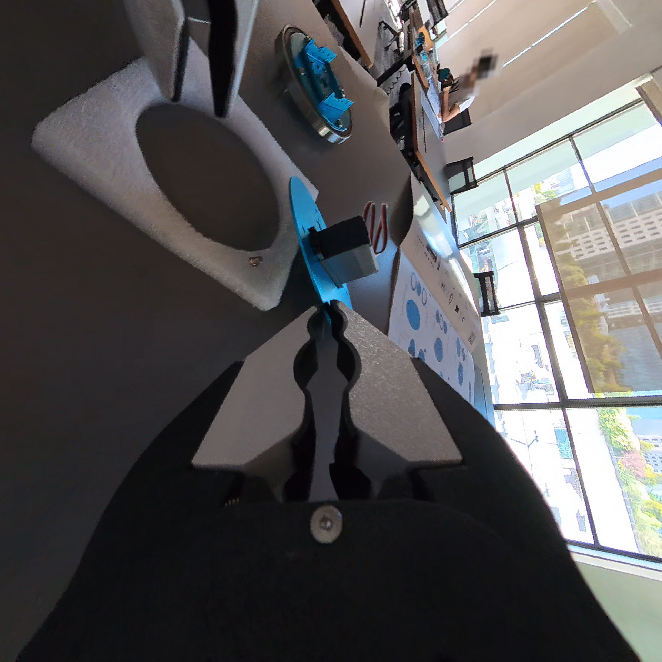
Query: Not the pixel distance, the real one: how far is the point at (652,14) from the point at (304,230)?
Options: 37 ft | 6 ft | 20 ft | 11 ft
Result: 20 ft
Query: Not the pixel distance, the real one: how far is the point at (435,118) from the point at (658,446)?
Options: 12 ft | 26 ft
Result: 12 ft
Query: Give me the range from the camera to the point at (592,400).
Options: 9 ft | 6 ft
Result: 9 ft
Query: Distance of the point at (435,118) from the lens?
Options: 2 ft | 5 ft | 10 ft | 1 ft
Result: 10 ft
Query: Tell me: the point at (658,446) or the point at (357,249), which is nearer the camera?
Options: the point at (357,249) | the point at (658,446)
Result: the point at (357,249)
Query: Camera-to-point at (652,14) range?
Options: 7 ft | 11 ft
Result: 11 ft
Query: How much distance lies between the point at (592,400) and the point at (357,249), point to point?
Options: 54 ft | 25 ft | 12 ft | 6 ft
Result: 12 ft
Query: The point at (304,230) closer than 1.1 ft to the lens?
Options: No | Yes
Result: Yes
